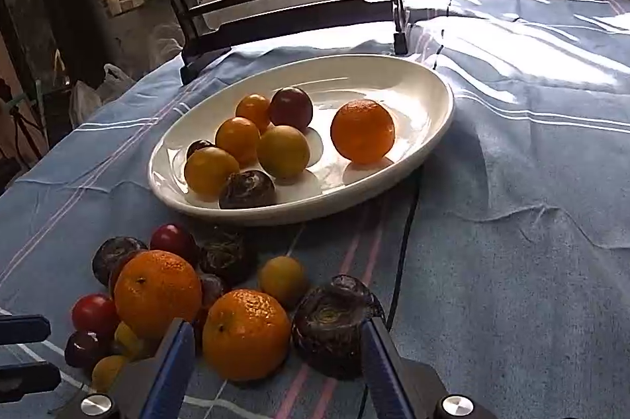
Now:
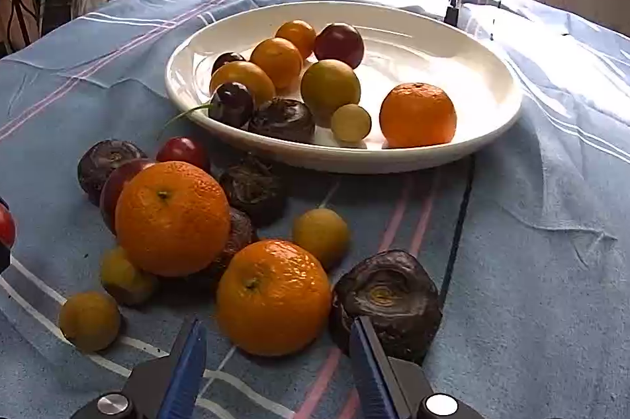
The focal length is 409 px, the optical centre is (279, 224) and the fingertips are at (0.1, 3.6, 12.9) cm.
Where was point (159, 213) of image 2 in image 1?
[140, 294]
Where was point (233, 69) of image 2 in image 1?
[200, 156]
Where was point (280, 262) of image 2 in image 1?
[240, 305]
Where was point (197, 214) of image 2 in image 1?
[167, 289]
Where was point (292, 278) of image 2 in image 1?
[249, 316]
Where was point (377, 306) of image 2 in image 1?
[324, 324]
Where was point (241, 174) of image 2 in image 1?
[213, 245]
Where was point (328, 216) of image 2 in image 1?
[284, 262]
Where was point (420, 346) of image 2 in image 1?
[364, 349]
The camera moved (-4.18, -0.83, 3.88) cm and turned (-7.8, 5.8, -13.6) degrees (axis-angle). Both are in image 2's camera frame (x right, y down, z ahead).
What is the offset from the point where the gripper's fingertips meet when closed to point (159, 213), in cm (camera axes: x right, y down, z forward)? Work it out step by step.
Match in image 1: (140, 294)
Lens distortion: too large to triangulate
Estimated depth ≈ 13.6 cm
Right of the camera = (x − centre x) × depth / focal length = (159 − 279) × 13.6 / 409 = -4.0 cm
Down from the camera = (y − centre y) × depth / focal length = (213 − 224) × 13.6 / 409 = -0.4 cm
Offset = (right, down, depth) − fingertips = (-4.0, -0.4, 13.6) − (0.1, 3.6, 12.9) = (-4.1, -4.0, 0.7) cm
If I closed now, would that point be between the fingertips? no
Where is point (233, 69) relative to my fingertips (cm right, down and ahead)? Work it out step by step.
Match in image 1: (200, 156)
Lens distortion: small
With the camera's turn undone = (200, 156) rotated by (7.8, -5.8, 13.6) degrees = (179, 72)
Disparity in x = 179 − 233 = -54 px
Pixels from centre = 179 − 279 = -100 px
Depth = (focal length × move right − pixels from centre × move ahead) / disparity = (409 × (-4.18) − (-100) × 3.88) / (-54) = (-1709.62 − (-388)) / (-54) = -1321.62 / (-54) = 24.5 cm
Right of the camera ≈ -2.9 cm
Down from the camera ≈ -9.9 cm
Offset = (right, down, depth) − fingertips = (-2.9, -9.9, 24.5) − (0.1, 3.6, 12.9) = (-3.0, -13.5, 11.6) cm
If I closed now, would that point be between the fingertips? no
